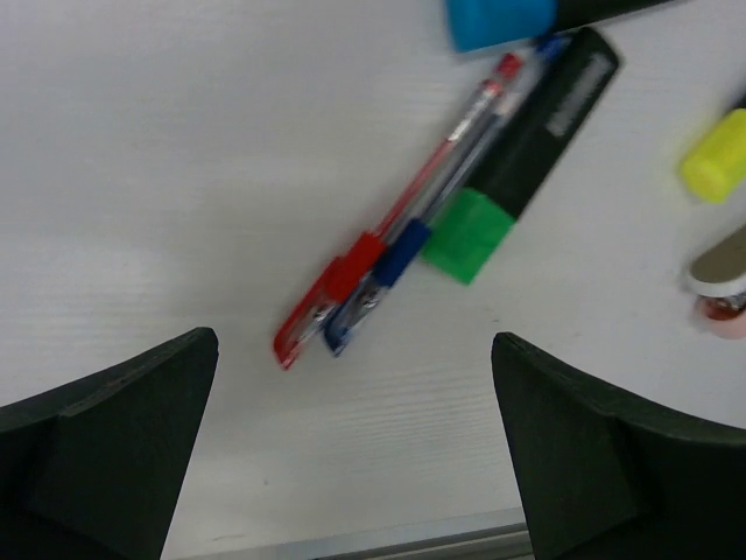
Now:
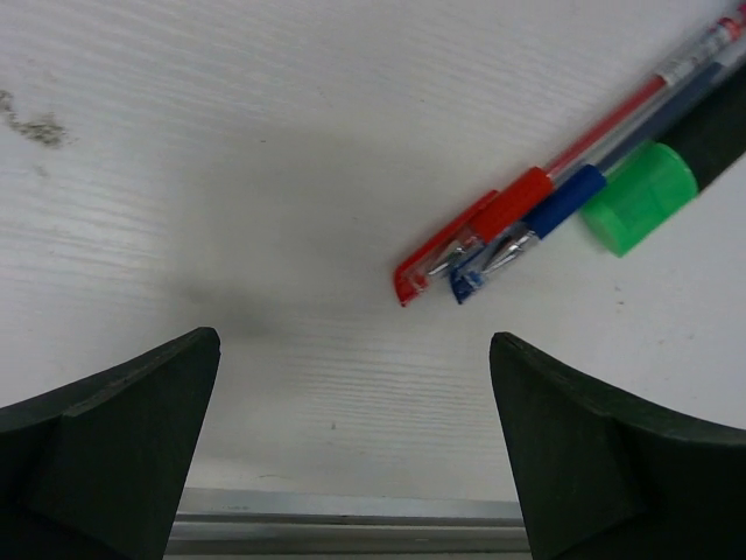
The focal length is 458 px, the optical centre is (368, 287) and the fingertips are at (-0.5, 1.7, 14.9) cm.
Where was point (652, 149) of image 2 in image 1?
[461, 195]
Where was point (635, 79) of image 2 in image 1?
[428, 144]
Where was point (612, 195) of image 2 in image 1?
[442, 238]
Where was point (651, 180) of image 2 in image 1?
[469, 219]
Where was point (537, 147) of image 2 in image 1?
[362, 217]
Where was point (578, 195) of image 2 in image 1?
[411, 246]
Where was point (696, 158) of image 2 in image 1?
[499, 194]
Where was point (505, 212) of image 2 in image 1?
[352, 274]
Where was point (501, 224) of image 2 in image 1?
[351, 284]
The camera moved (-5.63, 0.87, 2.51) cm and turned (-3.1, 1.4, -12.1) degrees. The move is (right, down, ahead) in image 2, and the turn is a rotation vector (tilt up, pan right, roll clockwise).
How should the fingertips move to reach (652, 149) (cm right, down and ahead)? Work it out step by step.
Same point in image 1: (461, 195)
Lens distortion: small
Without the rotation = (461, 195) rotated by (3.1, -1.4, 12.1) degrees = (470, 190)
Parallax in x = 470 - 652 = -182 px
Pixels from centre = 470 - 368 = 102 px
Depth = (focal length * move right - pixels from centre * move ahead) / parallax = (458 * (-5.63) - 102 * 2.51) / (-182) = (-2578.54 - 256.02) / (-182) = -2834.56 / (-182) = 15.6 cm
Right of the camera = (x - centre x) * depth / focal length = (652 - 368) * 15.6 / 458 = 9.7 cm
Down from the camera = (y - centre y) * depth / focal length = (149 - 287) * 15.6 / 458 = -4.7 cm
Offset = (right, down, depth) - fingertips = (9.7, -4.7, 15.6) - (-0.5, 1.7, 14.9) = (10.2, -6.4, 0.7) cm
Would the fingertips close on that exact spot? no
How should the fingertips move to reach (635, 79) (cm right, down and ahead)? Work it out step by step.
Same point in image 1: (428, 144)
Lens distortion: small
Without the rotation = (428, 144) rotated by (3.1, -1.4, 12.1) degrees = (449, 132)
Parallax in x = 449 - 635 = -186 px
Pixels from centre = 449 - 368 = 81 px
Depth = (focal length * move right - pixels from centre * move ahead) / parallax = (458 * (-5.63) - 81 * 2.51) / (-186) = (-2578.54 - 203.31) / (-186) = -2781.85 / (-186) = 15.0 cm
Right of the camera = (x - centre x) * depth / focal length = (635 - 368) * 15.0 / 458 = 8.7 cm
Down from the camera = (y - centre y) * depth / focal length = (79 - 287) * 15.0 / 458 = -6.8 cm
Offset = (right, down, depth) - fingertips = (8.7, -6.8, 15.0) - (-0.5, 1.7, 14.9) = (9.2, -8.5, 0.1) cm
Would the fingertips close on that exact spot? no
